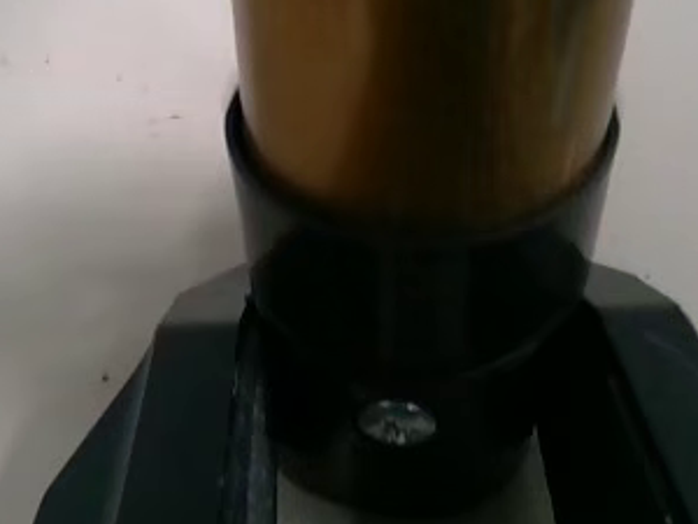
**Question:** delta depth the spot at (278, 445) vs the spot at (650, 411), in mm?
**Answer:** 22 mm

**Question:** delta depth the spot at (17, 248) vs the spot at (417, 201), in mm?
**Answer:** 50 mm

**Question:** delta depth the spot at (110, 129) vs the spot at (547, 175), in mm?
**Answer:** 60 mm

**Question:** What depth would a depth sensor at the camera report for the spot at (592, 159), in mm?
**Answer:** 67 mm

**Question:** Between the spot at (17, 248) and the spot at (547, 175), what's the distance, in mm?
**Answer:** 74 mm

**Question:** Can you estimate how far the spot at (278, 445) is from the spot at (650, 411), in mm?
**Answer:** 37 mm

